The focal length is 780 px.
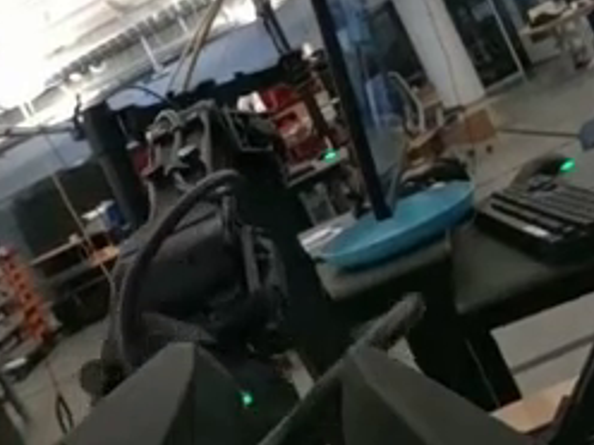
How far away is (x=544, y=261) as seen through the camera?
1.105m

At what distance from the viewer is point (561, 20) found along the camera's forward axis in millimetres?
5421

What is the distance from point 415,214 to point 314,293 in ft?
1.771

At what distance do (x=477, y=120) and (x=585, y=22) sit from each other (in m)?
1.018

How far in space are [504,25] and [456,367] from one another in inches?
190.42

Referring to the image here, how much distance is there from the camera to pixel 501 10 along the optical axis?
553.9cm

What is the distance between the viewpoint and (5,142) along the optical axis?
17.294 feet

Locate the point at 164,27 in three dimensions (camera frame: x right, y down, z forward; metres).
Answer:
(-0.921, -1.336, 5.278)

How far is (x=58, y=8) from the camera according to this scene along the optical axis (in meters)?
5.119

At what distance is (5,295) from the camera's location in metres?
5.200

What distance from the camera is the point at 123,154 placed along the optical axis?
4.087 ft

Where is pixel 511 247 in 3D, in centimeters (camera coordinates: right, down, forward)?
(32.1, 3.9, 122.7)

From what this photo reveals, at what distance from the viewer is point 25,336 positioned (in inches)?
204.71

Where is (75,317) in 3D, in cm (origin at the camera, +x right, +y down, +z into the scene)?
(-158.2, 67.4, 536.6)

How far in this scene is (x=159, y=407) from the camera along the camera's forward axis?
0.268 ft

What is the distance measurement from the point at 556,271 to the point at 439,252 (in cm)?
15.2
